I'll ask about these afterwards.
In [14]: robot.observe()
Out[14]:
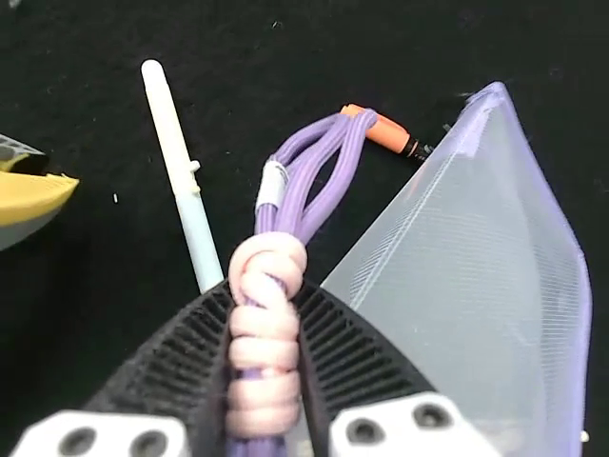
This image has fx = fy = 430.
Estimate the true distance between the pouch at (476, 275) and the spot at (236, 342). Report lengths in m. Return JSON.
{"estimate_m": 0.140}
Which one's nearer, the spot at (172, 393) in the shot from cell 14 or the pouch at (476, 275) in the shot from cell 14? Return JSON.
{"estimate": "spot at (172, 393) in the shot from cell 14"}
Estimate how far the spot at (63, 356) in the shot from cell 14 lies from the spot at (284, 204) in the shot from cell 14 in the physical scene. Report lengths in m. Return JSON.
{"estimate_m": 0.146}
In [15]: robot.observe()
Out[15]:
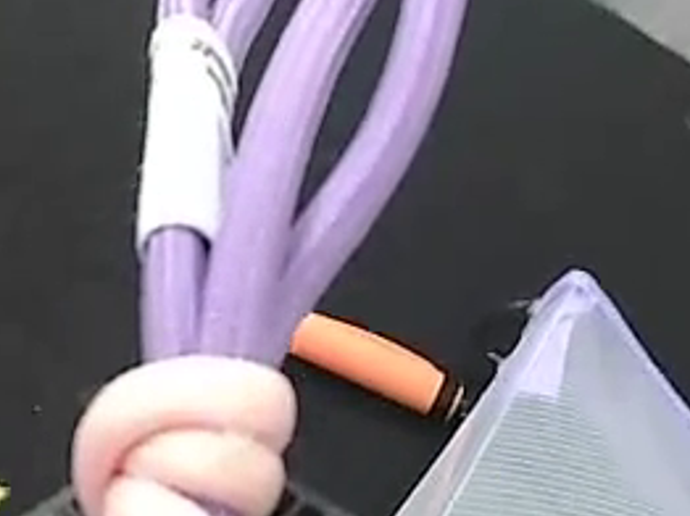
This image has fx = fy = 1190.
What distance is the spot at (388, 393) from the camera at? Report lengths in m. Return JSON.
{"estimate_m": 0.298}
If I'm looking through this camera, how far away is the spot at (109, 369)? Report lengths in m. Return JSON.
{"estimate_m": 0.281}
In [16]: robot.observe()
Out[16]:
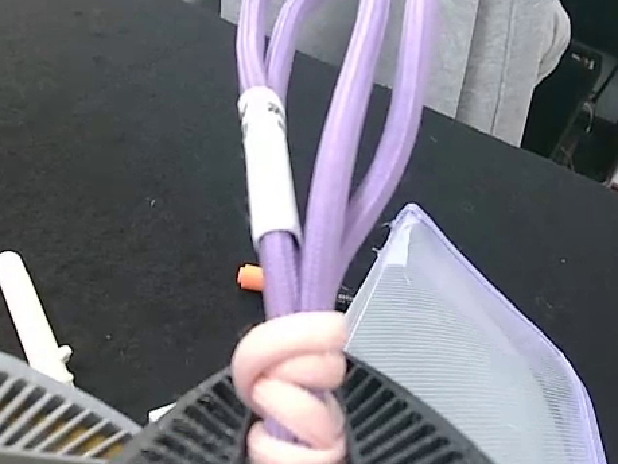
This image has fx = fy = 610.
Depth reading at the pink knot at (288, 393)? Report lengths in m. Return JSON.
{"estimate_m": 0.103}
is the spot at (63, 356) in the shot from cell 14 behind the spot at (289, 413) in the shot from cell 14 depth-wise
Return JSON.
{"estimate": true}
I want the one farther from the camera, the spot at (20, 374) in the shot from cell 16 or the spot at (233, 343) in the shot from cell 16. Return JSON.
{"estimate": "spot at (233, 343) in the shot from cell 16"}
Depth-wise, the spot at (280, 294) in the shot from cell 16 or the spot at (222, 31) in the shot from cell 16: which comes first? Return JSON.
{"estimate": "spot at (280, 294) in the shot from cell 16"}
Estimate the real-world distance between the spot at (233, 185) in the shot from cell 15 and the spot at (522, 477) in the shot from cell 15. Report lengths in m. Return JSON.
{"estimate_m": 0.191}
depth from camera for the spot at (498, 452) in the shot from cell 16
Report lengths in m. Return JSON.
{"estimate_m": 0.258}
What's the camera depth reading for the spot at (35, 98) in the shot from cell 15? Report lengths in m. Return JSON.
{"estimate_m": 0.340}
